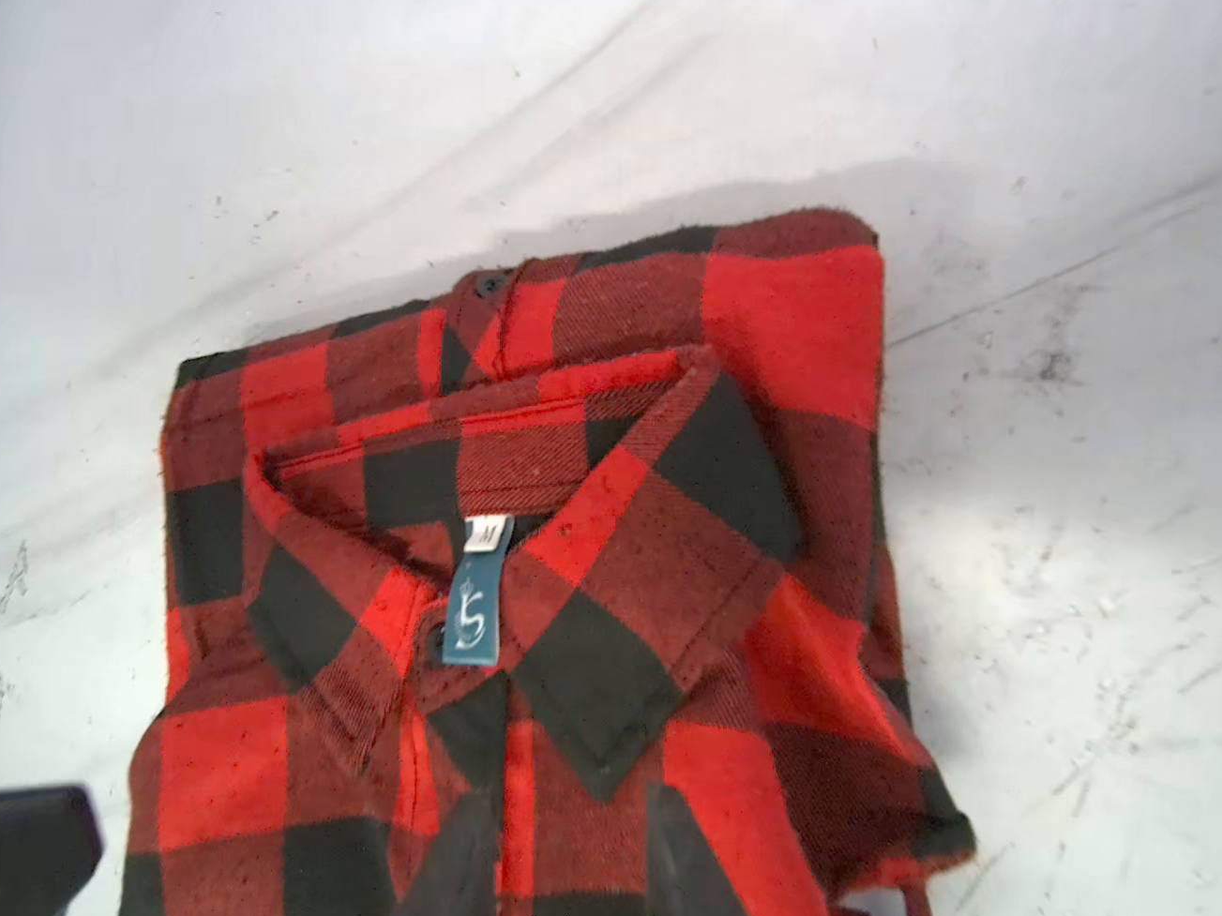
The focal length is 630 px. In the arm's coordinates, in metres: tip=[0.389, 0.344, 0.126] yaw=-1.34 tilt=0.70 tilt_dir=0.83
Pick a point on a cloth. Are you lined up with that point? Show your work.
Cloth: at (624, 835)
Spot straight below the gripper: (656, 722)
Offset right in the picture ≈ -0.008 m
Offset up in the picture ≈ -0.024 m
Picture right, in the arm's axes = (cos(yaw), sin(yaw)) = (cos(-1.34), sin(-1.34)) = (0.229, -0.973)
Picture up, in the arm's axes = (-sin(yaw), cos(yaw)) = (0.973, 0.229)
Move = offset right × picture right + offset up × picture up = -0.008 × (0.229, -0.973) + (-0.024) × (0.973, 0.229) = (-0.025, 0.002) m
Goal = tip + move = (0.389, 0.344) + (-0.025, 0.002) = (0.364, 0.346) m
Length of the move = √((-0.025)² + 0.002²) = 0.025 m
Lined up (within 0.02 m)? 0.025 ≥ 0.02, so no
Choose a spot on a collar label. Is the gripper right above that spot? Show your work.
Collar label: at (468, 648)
Spot straight below the gripper: (656, 722)
Offset right in the picture ≈ -0.048 m
Offset up in the picture ≈ 0.013 m
Picture right, in the arm's axes = (cos(yaw), sin(yaw)) = (cos(-1.34), sin(-1.34)) = (0.229, -0.973)
Picture up, in the arm's axes = (-sin(yaw), cos(yaw)) = (0.973, 0.229)
Move = offset right × picture right + offset up × picture up = -0.048 × (0.229, -0.973) + 0.013 × (0.973, 0.229) = (0.002, 0.050) m
Goal = tip + move = (0.389, 0.344) + (0.002, 0.050) = (0.391, 0.394) m
Length of the move = √(0.002² + 0.050²) = 0.050 m
Lined up (within 0.02 m)? 0.050 ≥ 0.02, so no
